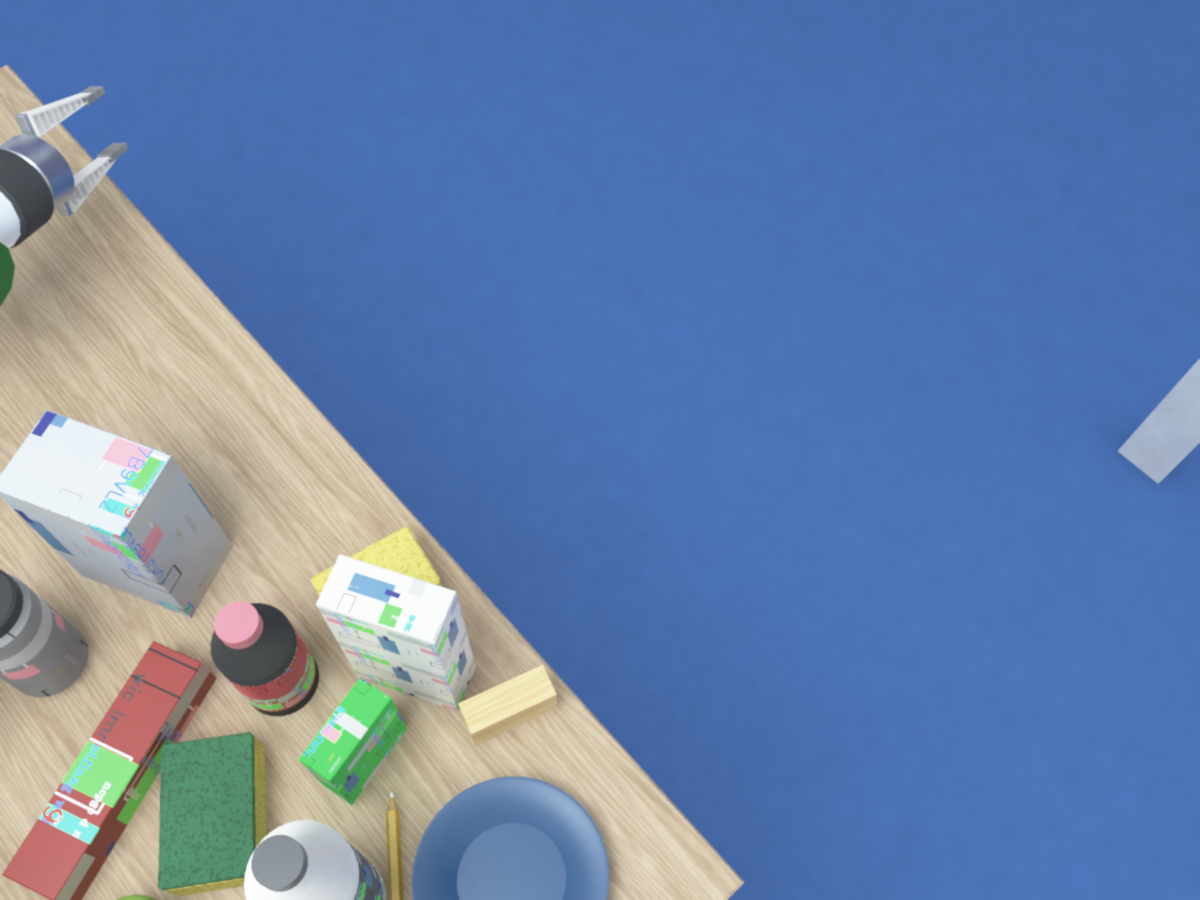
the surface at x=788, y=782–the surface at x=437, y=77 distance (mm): 1526
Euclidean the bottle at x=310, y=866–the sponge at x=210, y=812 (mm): 177
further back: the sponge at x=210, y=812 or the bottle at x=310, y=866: sponge
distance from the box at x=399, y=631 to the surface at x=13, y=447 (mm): 470
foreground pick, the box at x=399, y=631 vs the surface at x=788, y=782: box at x=399, y=631
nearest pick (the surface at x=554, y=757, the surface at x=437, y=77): surface at x=554, y=757
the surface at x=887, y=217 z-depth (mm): 2169
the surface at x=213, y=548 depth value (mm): 925
